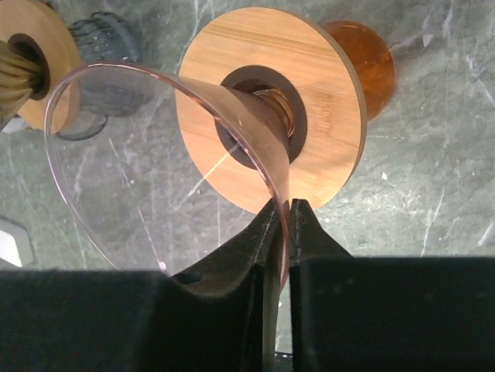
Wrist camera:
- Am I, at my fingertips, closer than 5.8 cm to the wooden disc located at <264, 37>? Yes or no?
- No.
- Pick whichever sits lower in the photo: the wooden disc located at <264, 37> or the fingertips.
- The fingertips.
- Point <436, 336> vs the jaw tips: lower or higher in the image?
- Lower.
